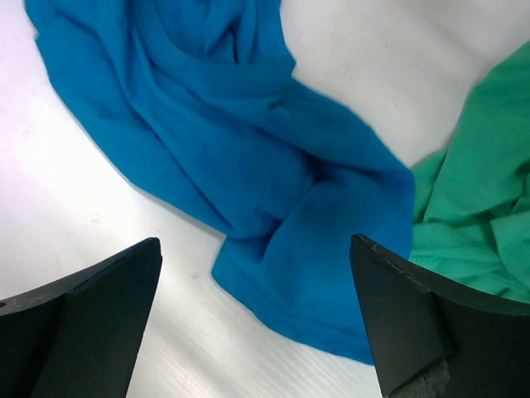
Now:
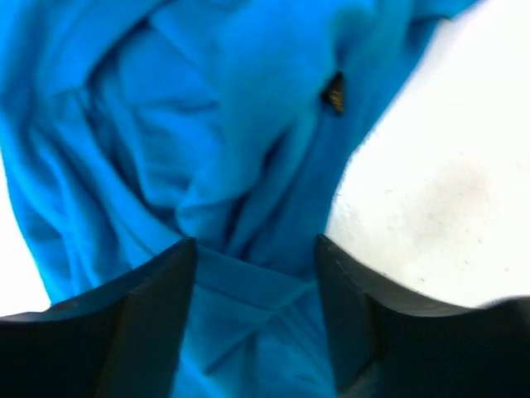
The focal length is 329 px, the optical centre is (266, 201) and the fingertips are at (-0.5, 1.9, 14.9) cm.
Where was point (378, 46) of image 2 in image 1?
out of view
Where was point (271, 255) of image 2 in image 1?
[265, 57]
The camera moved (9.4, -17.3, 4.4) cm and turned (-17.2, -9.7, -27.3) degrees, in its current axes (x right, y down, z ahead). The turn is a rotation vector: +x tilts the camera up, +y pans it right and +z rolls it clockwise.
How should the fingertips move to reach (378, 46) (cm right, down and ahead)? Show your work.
In image 1: out of view, so can't triangulate
Estimated depth ≈ 13.3 cm
Right of the camera = (x - centre x) · depth / focal length = (378 - 266) · 13.3 / 329 = 4.5 cm
Down from the camera = (y - centre y) · depth / focal length = (46 - 201) · 13.3 / 329 = -6.3 cm
From the fingertips = (right, down, depth) - fingertips = (4.5, -6.3, 13.3) - (-0.5, 1.9, 14.9) = (5.0, -8.2, -1.6) cm
Between the fingers? no
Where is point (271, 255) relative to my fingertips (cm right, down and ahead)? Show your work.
In image 1: (265, 57)
Lens distortion: small
With the camera's turn undone = (265, 57) rotated by (17.2, 9.7, 27.3) degrees = (435, -52)
Shift in y = -52 - 255 = -307 px
Pixels from centre = -52 - 201 = -253 px
Depth = (focal length · move down - pixels from centre · move ahead) / shift = (329 · (-17.3) - (-253) · 4.4) / (-307) = (-5691.7 - (-1113.2)) / (-307) = -4578.5 / (-307) = 14.9 cm
Right of the camera = (x - centre x) · depth / focal length = (271 - 266) · 14.9 / 329 = 0.2 cm
Down from the camera = (y - centre y) · depth / focal length = (255 - 201) · 14.9 / 329 = 2.4 cm
From the fingertips = (right, down, depth) - fingertips = (0.2, 2.4, 14.9) - (-0.5, 1.9, 14.9) = (0.7, 0.5, 0.0) cm
Between the fingers? yes
